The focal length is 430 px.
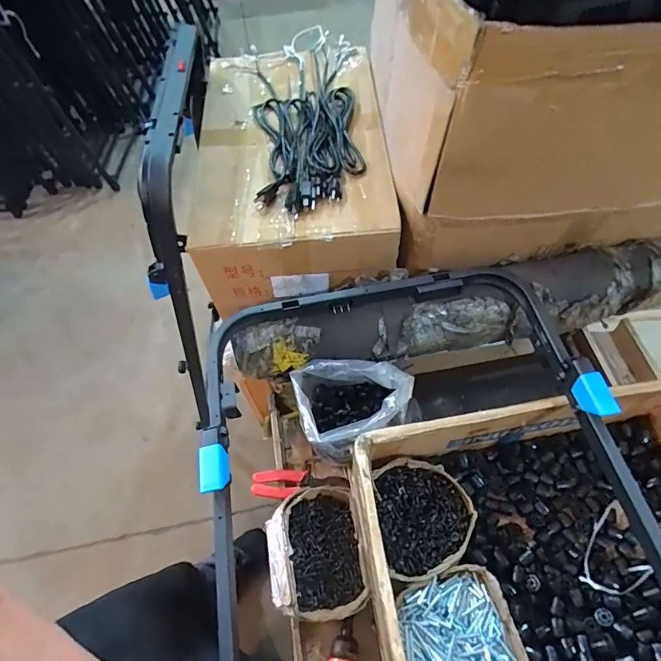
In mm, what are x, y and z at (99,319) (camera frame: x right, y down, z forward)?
(-963, -46, 1794)

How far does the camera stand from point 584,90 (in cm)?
49.0

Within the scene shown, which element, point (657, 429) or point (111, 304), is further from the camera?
point (111, 304)

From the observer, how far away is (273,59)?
917 mm

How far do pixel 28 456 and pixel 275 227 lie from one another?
1.437m

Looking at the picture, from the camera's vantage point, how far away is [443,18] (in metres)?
0.478

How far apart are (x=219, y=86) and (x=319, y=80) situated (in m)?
0.204

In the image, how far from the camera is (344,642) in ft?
2.073

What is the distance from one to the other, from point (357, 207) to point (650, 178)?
0.419 meters

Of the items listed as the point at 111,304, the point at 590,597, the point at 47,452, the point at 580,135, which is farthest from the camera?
the point at 111,304

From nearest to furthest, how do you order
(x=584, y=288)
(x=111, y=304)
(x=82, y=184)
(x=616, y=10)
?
(x=616, y=10) → (x=584, y=288) → (x=111, y=304) → (x=82, y=184)

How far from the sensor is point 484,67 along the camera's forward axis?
0.460 meters

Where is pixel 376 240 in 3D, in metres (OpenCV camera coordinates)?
(0.073, -0.142, 0.679)

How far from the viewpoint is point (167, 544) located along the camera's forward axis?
129.7 cm

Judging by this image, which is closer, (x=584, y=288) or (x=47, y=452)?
(x=584, y=288)

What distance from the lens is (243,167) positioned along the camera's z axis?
0.767m

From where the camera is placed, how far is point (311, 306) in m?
0.660

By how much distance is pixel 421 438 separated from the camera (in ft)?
1.986

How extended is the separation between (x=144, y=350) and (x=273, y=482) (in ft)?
3.874

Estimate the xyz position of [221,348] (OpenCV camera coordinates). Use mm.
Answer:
(-158, 26, 625)

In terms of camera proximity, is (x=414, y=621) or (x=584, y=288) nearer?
(x=414, y=621)

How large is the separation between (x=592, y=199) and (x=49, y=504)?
1821mm

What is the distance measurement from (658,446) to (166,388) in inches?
59.71
